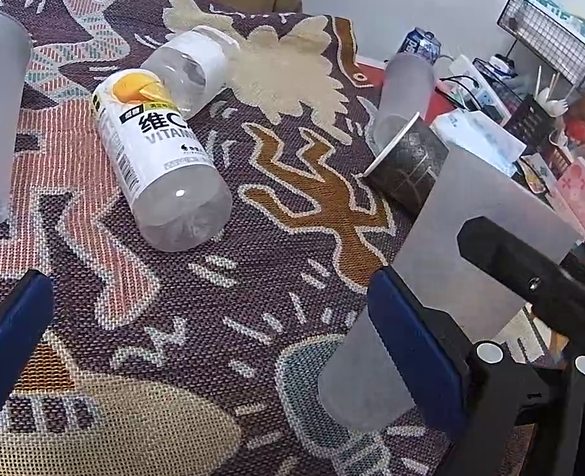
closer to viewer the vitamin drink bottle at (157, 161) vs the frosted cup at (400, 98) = vitamin drink bottle
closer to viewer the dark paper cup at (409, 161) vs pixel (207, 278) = pixel (207, 278)
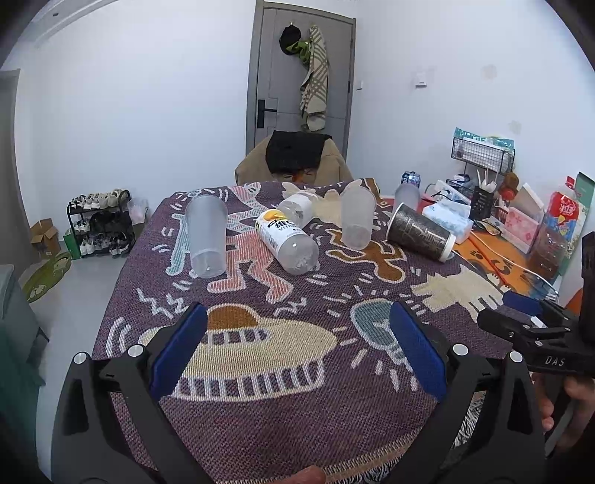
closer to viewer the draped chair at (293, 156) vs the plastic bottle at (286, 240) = plastic bottle
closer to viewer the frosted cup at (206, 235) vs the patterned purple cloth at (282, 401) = patterned purple cloth
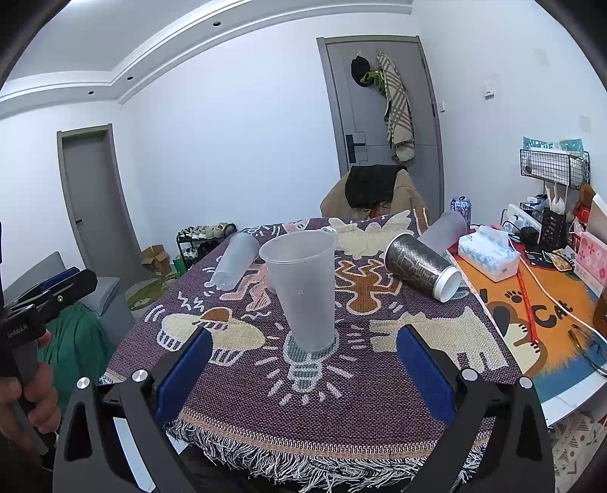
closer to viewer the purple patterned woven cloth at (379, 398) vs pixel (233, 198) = purple patterned woven cloth at (379, 398)
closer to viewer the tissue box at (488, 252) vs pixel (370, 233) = tissue box at (488, 252)
